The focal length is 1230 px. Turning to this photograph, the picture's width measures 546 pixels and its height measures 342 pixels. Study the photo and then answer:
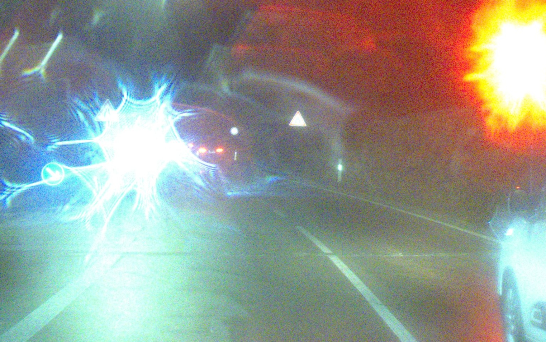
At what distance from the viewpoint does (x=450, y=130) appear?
33145mm

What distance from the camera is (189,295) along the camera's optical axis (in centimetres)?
1257

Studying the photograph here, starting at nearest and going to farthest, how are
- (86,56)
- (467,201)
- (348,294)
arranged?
(348,294) → (467,201) → (86,56)

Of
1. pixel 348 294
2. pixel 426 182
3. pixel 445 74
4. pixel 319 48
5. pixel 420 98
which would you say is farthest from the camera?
pixel 319 48

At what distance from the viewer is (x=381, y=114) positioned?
195 feet

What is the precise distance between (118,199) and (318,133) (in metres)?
20.3

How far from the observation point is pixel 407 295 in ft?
42.5

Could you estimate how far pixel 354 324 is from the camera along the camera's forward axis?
10.8 meters

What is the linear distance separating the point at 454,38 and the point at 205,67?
10469mm

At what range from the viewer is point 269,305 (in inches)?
480

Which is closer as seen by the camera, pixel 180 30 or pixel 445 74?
pixel 180 30

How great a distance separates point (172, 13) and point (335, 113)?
65.4 feet

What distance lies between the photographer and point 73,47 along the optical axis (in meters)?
33.1

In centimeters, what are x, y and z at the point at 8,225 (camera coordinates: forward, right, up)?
(3289, -707, -145)

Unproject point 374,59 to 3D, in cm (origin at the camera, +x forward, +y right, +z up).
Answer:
(5971, 491, 537)

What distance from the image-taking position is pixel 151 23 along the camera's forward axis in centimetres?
4096

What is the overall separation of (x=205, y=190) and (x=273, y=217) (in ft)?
61.0

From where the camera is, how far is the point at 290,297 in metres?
13.0

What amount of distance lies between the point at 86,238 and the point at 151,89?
9156mm

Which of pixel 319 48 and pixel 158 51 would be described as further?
pixel 319 48

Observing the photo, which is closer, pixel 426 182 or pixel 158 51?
pixel 426 182

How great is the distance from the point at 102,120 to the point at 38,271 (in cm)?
909

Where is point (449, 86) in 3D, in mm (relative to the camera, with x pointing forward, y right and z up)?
(49679, 7151, 3417)
